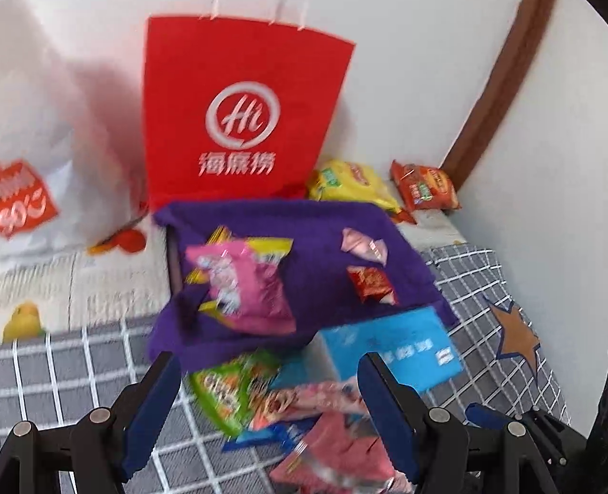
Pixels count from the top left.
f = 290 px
Query: Next: the pink bag at pixel (246, 291) or the green packet at pixel (226, 392), which is closer to the camera?
Result: the green packet
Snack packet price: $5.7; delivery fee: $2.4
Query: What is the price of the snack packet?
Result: $5.7
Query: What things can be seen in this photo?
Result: Red bag, purple container, colourful packets, blue box, white plastic bag, checked cloth, brown star shape, gripper
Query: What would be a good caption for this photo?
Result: A gripper reaches toward colourful packets in and around an open container on a checked cloth.
Query: If you measured from the camera, would the point at pixel (312, 243) or the grey checked bedspread at pixel (59, 377) be closer?
Result: the grey checked bedspread
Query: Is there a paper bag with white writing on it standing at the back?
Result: Yes, there is.
Query: Is pixel (37, 317) or is pixel (54, 144) the farther one from the camera?
Result: pixel (37, 317)
